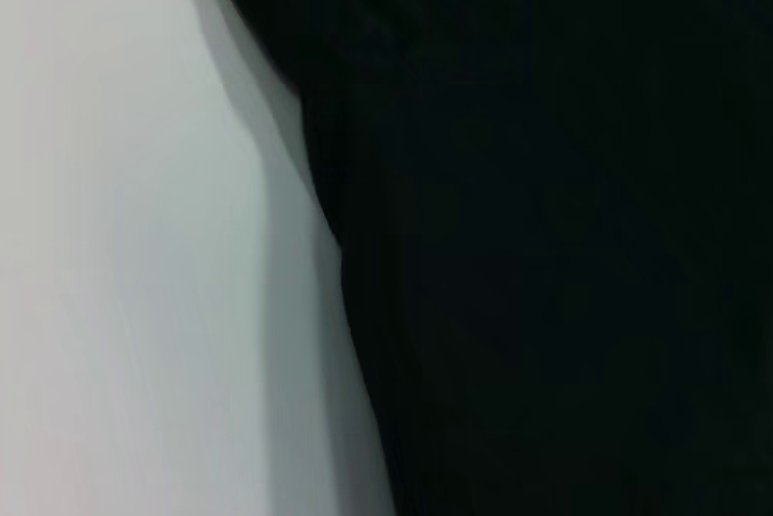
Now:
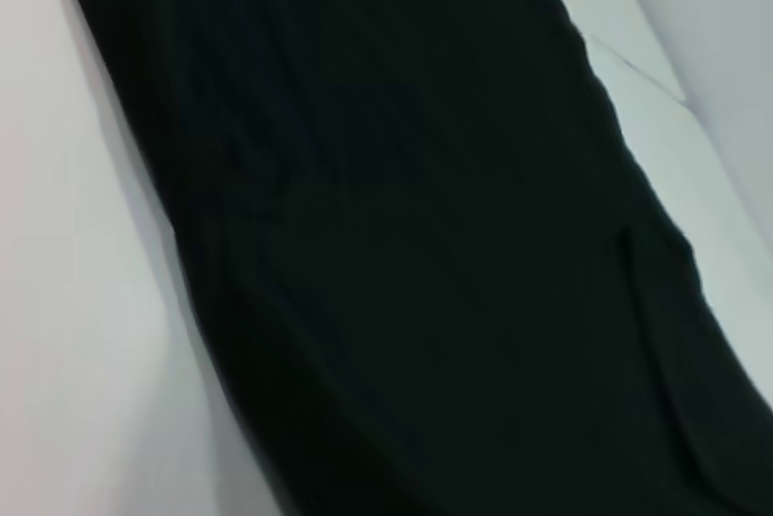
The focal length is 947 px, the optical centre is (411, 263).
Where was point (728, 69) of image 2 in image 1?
out of view
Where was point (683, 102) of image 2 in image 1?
out of view
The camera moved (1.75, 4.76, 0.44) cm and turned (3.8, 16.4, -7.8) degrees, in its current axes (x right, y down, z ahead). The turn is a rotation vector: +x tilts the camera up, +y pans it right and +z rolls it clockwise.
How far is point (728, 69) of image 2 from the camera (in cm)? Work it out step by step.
In image 1: out of view, so can't triangulate
Depth by eye ≈ 99.6 cm
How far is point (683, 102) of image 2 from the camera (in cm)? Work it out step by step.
In image 1: out of view, so can't triangulate
Depth by eye ≈ 99.9 cm
